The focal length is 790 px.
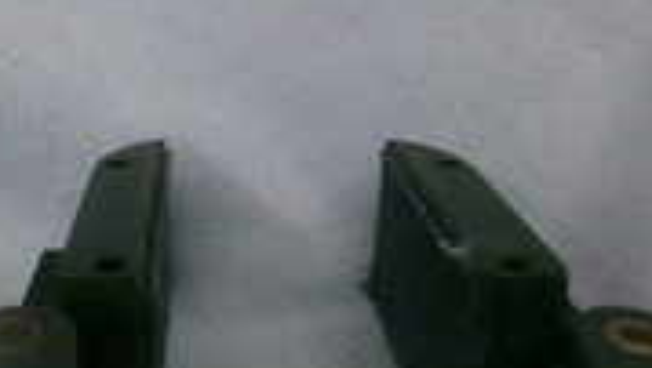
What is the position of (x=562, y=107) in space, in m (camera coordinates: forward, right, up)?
(0.133, 0.037, 0.012)

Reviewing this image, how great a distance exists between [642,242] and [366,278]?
1.60 inches

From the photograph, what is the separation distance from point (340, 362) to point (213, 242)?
0.98 inches

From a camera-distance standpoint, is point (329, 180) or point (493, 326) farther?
point (329, 180)

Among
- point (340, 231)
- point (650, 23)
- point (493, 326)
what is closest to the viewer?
point (493, 326)

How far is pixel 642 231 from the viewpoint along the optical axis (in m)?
0.119

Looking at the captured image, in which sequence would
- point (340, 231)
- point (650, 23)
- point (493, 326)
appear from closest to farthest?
point (493, 326)
point (340, 231)
point (650, 23)

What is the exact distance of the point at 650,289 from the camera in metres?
0.114

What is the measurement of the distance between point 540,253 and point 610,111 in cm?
6.1

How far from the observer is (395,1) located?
0.143 m

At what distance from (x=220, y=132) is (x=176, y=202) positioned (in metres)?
0.014

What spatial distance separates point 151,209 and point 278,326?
1.17 inches

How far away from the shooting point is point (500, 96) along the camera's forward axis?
134 millimetres

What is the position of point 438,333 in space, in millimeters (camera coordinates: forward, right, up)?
(82, 11, -15)

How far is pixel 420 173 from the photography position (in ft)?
0.308

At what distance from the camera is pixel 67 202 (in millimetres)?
116

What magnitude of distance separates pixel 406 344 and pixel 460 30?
68 mm

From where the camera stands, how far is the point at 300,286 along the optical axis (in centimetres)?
10.7

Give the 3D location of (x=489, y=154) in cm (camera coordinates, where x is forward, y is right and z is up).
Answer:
(12.9, 2.5, 0.5)

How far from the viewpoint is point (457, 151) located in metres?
0.128

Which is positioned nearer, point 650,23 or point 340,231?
point 340,231

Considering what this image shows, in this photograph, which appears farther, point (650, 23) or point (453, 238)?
point (650, 23)

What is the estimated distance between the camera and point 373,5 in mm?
142
